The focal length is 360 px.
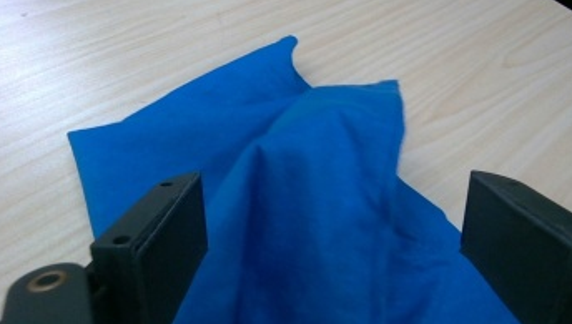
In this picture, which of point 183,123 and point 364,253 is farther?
point 183,123

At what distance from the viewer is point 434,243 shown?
167mm

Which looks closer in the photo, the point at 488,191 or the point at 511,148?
the point at 488,191

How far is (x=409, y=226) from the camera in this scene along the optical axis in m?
0.173

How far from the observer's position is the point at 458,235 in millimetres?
185

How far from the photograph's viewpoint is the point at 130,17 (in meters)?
0.267

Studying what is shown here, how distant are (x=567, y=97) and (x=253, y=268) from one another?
0.895 feet

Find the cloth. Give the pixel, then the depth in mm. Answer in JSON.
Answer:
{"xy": [320, 216], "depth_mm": 117}

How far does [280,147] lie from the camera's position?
0.121 meters

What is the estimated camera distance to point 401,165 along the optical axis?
0.213 m

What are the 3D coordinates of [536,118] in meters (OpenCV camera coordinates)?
(0.176, -0.030, 0.243)

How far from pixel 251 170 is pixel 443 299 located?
0.116 meters

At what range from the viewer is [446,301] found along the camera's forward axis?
0.167 meters

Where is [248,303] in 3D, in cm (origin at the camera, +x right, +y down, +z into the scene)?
(-1.3, 4.9, 12.4)

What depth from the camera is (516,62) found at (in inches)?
10.83

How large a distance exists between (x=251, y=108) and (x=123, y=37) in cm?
11.7

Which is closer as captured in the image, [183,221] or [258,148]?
[183,221]

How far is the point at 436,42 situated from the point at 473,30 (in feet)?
0.137
